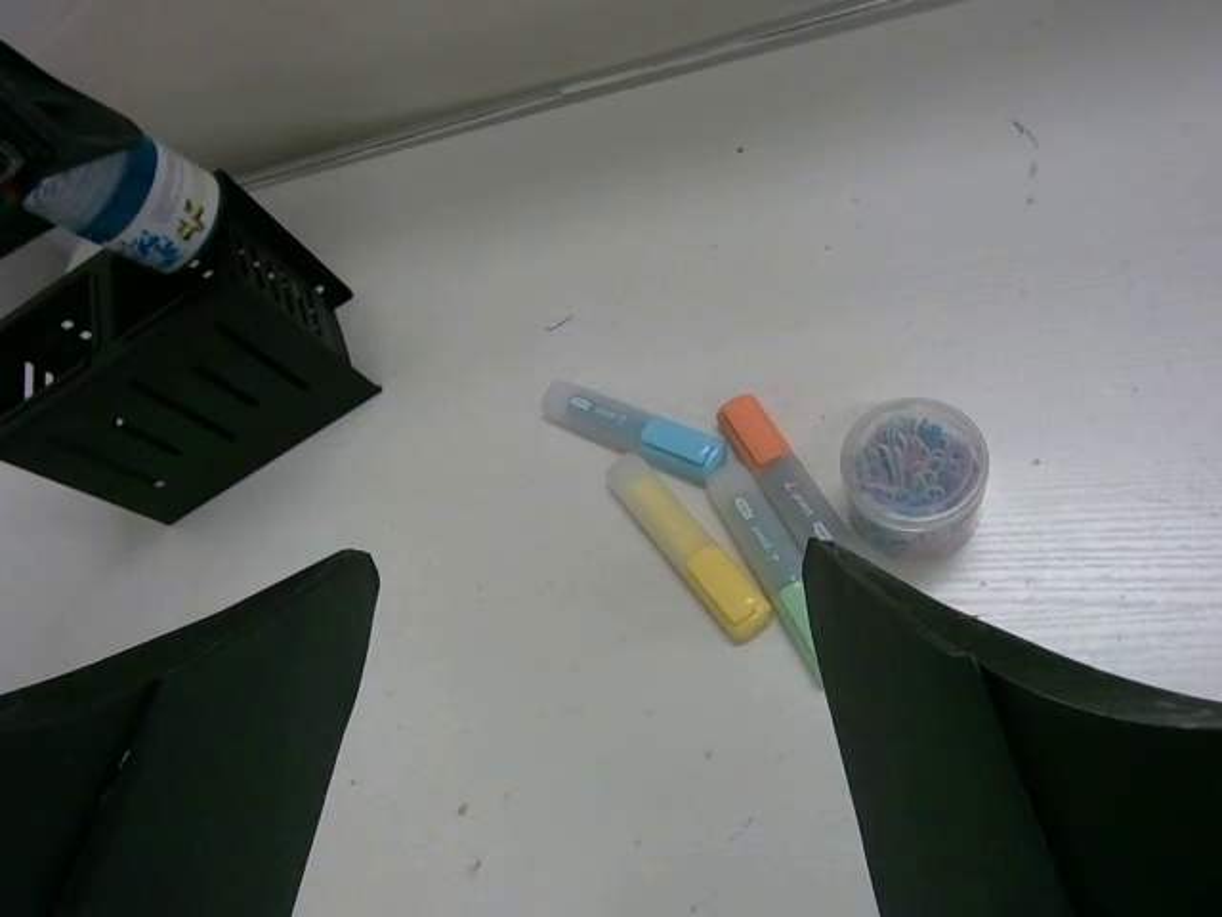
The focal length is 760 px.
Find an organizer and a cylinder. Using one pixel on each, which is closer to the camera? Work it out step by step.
Organizer: at (182, 392), depth: about 44.9 cm
Cylinder: at (125, 197), depth: about 36.2 cm
Depths: 36.2 < 44.9
Closer: cylinder
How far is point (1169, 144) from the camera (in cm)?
39.0
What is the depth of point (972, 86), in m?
0.448
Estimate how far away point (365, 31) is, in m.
0.574
